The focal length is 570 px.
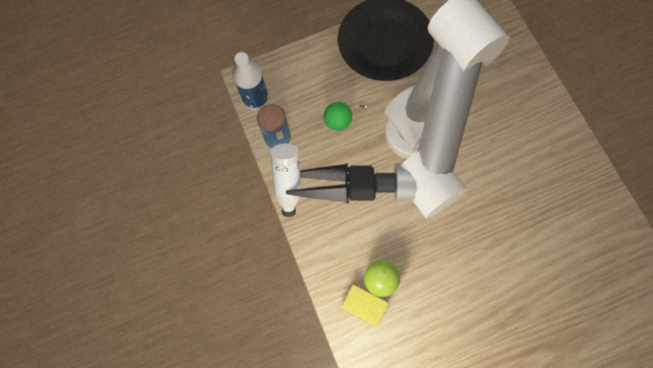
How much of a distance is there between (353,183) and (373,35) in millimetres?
522

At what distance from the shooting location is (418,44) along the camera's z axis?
57.15 inches

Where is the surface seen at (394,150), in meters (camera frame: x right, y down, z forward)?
(0.163, -0.081, 1.355)

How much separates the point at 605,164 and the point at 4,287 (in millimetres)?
2144

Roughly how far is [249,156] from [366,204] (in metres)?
1.08

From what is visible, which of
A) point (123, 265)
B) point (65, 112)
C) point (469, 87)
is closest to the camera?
point (469, 87)

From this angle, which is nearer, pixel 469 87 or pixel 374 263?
pixel 469 87

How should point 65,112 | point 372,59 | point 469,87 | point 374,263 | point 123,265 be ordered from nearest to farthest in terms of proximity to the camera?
1. point 469,87
2. point 374,263
3. point 372,59
4. point 123,265
5. point 65,112

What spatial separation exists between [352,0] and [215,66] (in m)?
0.68

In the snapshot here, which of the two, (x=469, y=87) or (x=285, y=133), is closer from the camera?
(x=469, y=87)

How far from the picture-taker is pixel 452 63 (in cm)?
103.5

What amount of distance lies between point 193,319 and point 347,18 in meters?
1.27

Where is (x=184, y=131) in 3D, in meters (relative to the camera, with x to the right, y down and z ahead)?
(-0.597, -0.221, 2.369)

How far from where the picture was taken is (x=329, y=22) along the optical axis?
2499 millimetres

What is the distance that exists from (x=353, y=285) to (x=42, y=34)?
206.7 cm

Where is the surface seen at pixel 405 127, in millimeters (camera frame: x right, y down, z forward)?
(177, -126, 1264)

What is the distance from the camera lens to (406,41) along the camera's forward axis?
146.1 cm

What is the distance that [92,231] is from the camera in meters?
2.25

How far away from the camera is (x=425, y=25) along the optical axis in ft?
4.78

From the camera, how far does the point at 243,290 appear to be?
84.82 inches

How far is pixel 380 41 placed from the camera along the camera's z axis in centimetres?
146.4

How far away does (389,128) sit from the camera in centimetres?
135.6

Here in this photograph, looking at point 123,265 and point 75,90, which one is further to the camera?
point 75,90
